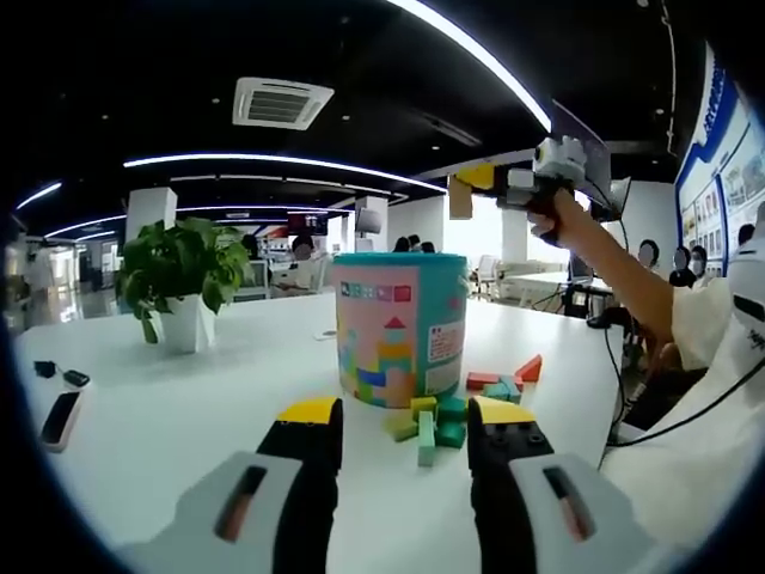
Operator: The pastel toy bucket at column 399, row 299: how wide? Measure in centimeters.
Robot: 17 centimeters
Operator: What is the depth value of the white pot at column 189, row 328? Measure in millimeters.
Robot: 401 millimeters
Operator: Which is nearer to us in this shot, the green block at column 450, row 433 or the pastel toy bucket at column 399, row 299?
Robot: the green block
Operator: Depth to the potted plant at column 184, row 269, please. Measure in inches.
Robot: 14 inches
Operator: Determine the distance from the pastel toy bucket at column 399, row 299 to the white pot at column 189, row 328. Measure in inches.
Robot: 19 inches
